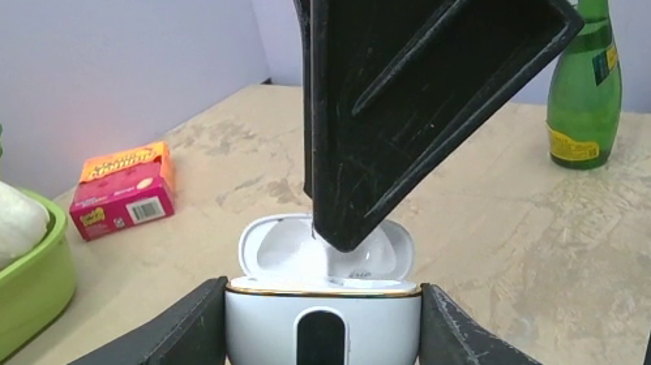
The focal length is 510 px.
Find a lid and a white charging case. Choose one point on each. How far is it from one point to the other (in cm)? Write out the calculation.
Lid: pixel (281, 247), depth ≈ 14.3 cm
White charging case: pixel (333, 334), depth ≈ 12.8 cm
Difference in the image plane ≈ 2.6 cm
Depth difference = 14.3 - 12.8 = 1.5 cm
Distance = sqrt(difference in the image plane^2 + depth difference^2) = sqrt(2.6^2 + 1.5^2) = 3.0 cm
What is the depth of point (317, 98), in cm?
12.2
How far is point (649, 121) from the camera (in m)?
0.58
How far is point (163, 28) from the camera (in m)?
0.77
